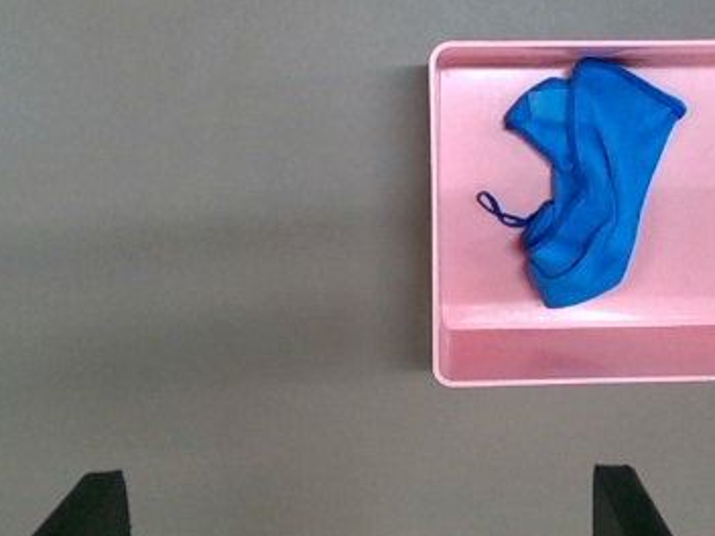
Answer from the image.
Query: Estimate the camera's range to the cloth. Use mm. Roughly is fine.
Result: I'd say 589 mm.
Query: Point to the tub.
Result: <661, 374>
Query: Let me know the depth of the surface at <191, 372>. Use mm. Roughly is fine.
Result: 683 mm, roughly.
